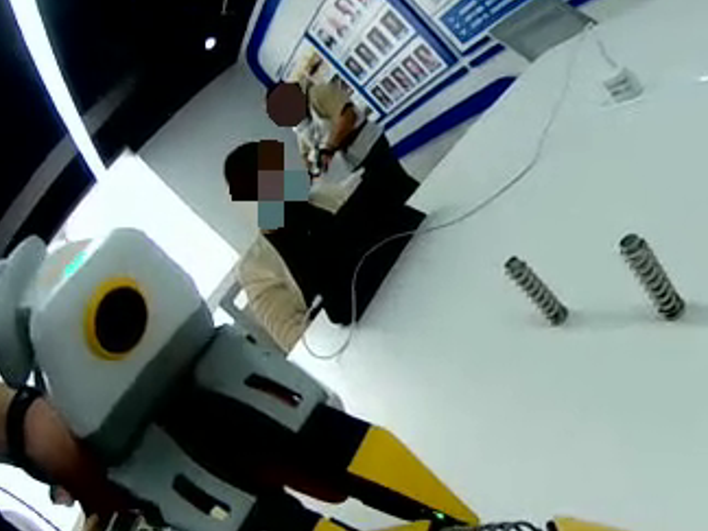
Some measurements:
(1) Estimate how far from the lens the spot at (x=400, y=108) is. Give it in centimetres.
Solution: around 363.2 cm
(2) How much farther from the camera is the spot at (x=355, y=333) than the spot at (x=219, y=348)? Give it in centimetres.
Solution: around 43.2 cm
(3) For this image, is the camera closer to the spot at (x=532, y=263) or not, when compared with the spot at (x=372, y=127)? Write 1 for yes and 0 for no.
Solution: 1
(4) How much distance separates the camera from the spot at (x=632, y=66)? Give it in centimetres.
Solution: around 53.9 cm
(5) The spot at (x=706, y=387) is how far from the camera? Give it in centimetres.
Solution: around 16.2 cm
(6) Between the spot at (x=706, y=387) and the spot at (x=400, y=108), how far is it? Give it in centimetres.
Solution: around 372.6 cm
